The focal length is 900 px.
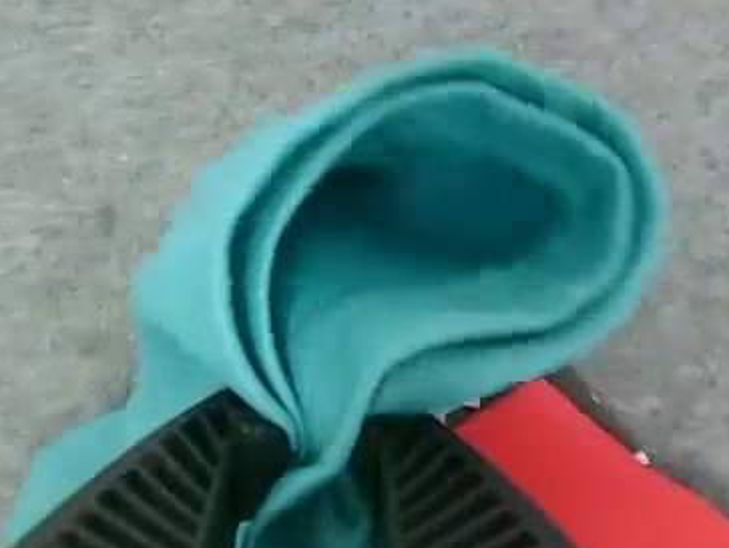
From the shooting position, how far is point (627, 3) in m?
0.42

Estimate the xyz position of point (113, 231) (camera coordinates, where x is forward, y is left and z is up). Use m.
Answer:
(0.351, 0.097, 0.016)

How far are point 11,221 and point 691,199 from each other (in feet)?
0.89

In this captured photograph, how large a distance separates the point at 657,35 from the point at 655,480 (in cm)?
22.0

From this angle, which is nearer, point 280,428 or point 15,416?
point 280,428

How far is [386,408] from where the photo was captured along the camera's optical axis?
12.2 centimetres

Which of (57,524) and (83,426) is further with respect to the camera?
(83,426)

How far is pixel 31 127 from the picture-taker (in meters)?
0.37

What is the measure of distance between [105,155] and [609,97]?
215mm

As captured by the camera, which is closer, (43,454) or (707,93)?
(43,454)

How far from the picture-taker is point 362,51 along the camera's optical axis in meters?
0.40

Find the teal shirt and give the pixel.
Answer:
(452, 211)

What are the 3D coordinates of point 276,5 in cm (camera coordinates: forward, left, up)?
(40.6, 4.0, 12.1)

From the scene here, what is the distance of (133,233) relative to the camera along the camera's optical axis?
35.1 cm

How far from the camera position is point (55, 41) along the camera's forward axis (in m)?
0.39

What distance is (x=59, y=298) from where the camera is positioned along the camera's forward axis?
0.34 metres

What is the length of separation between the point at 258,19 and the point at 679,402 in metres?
0.24

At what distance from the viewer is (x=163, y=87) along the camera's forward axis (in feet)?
1.26
